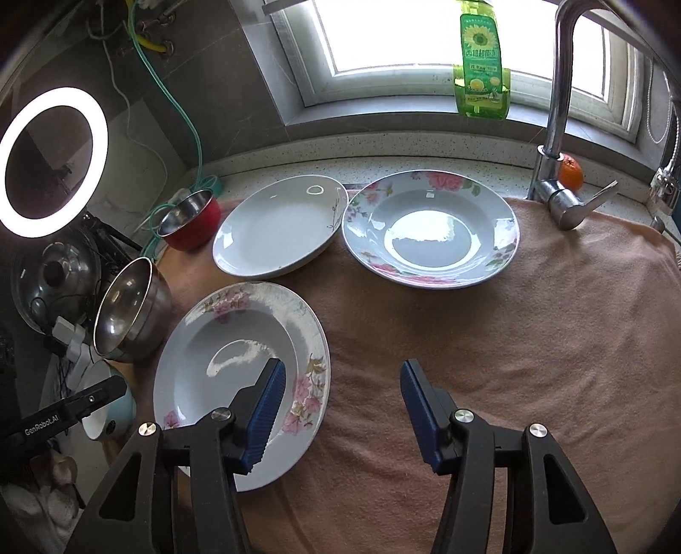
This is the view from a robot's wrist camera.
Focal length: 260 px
<question>Need depth of the peach towel near (511, 341) from the camera.</question>
<answer>Roughly 7.3 inches.</answer>
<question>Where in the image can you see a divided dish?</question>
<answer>This image doesn't seem to have a divided dish in it.</answer>
